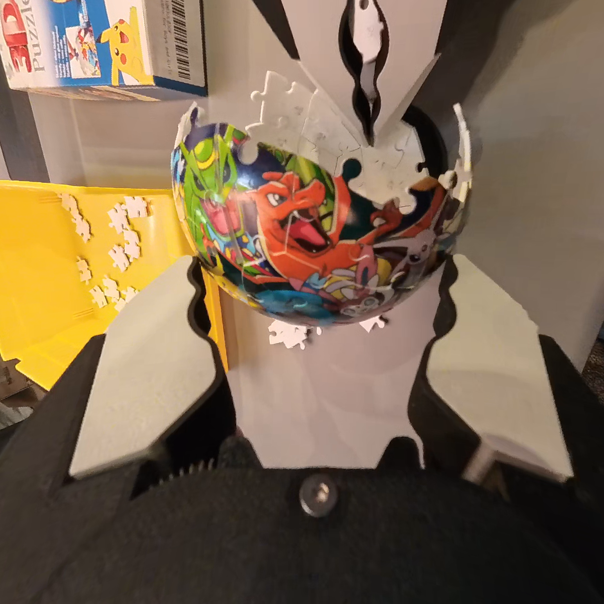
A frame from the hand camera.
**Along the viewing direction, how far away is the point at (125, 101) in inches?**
11 in

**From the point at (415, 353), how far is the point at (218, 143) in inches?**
8 in

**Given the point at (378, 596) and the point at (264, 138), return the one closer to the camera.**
The point at (378, 596)

